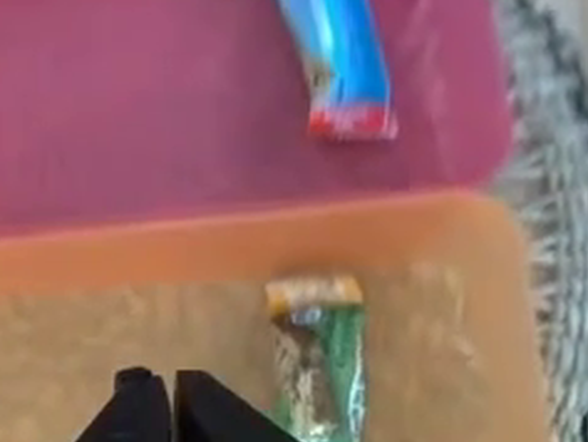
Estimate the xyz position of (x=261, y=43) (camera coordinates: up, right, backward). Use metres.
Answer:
(0.078, -0.016, -0.369)

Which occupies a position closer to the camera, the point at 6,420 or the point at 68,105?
the point at 6,420

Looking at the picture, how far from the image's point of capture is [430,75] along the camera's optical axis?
0.357 m

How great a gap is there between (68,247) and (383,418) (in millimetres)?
138

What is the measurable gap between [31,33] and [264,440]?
0.338 m

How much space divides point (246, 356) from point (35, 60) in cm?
17.2

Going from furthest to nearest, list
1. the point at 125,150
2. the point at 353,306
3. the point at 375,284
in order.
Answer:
the point at 125,150, the point at 375,284, the point at 353,306

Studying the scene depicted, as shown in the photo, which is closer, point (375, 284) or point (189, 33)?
point (375, 284)

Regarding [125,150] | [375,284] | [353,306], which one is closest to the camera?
[353,306]

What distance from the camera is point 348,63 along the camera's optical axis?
332mm

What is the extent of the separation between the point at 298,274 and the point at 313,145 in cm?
5.6

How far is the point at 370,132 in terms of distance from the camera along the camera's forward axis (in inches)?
13.48

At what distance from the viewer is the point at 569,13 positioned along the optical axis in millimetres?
370

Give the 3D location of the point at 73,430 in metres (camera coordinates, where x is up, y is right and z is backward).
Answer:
(-0.088, -0.092, -0.326)

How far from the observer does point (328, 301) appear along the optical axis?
31.2cm

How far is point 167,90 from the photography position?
1.199 feet

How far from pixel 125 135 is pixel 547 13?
7.15 inches

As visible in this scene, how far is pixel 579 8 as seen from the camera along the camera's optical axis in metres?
0.371

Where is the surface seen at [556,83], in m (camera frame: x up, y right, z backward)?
(0.054, 0.101, -0.359)

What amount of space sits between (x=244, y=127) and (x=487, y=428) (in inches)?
6.10

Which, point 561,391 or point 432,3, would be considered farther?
point 432,3

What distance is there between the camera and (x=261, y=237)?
29.4 cm

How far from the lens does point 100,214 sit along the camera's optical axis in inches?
13.82
